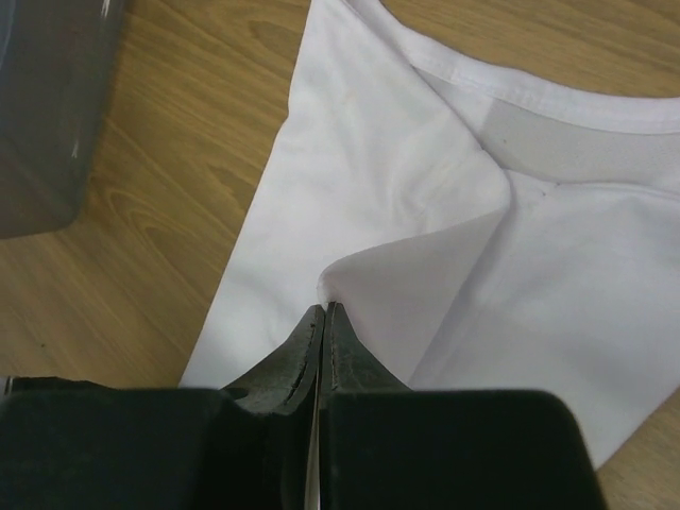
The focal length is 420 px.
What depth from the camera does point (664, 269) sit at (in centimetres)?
15.8

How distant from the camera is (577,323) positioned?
0.177 m

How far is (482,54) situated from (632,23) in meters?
0.056

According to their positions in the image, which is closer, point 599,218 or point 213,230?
point 599,218

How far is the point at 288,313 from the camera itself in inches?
10.27

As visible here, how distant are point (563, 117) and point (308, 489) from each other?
0.170 m

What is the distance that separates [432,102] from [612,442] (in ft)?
0.543

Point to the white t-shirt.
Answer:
[425, 267]

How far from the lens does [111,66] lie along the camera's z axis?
0.335 m

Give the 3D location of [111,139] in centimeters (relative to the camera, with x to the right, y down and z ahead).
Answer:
(-19.5, -10.0, 35.1)

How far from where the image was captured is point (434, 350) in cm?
20.7

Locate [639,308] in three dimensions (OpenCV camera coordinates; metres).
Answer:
(0.118, 0.020, 0.164)

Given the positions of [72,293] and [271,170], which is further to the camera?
[72,293]

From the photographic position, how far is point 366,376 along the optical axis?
8.3 centimetres

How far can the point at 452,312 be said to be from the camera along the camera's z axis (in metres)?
0.201

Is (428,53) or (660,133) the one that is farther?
(428,53)

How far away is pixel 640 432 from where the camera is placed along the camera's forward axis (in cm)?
16.8

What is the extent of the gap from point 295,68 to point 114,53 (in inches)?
7.52
